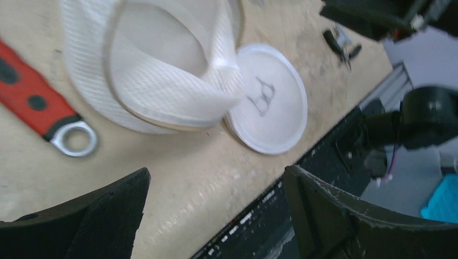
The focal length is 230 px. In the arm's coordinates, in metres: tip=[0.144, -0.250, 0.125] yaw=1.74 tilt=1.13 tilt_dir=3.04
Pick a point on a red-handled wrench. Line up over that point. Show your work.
Red-handled wrench: at (29, 96)
Going straight down, the gripper lands at: (169, 176)
Gap right in the image ≈ -0.124 m
Gap up in the image ≈ 0.061 m
Image right, in the arm's axes = (cos(yaw), sin(yaw)) = (cos(1.74), sin(1.74)) = (-0.168, 0.986)
Image up, in the arm's axes = (-sin(yaw), cos(yaw)) = (-0.986, -0.168)
Move = gap right * image right + gap up * image up = -0.124 * (-0.168, 0.986) + 0.061 * (-0.986, -0.168) = (-0.039, -0.133) m
Goal = tip + move = (0.144, -0.250) + (-0.039, -0.133) = (0.105, -0.383) m
Distance to move = sqrt((-0.039)^2 + (-0.133)^2) = 0.139 m
Lined up already (within 0.02 m)? 0.139 >= 0.02, so no
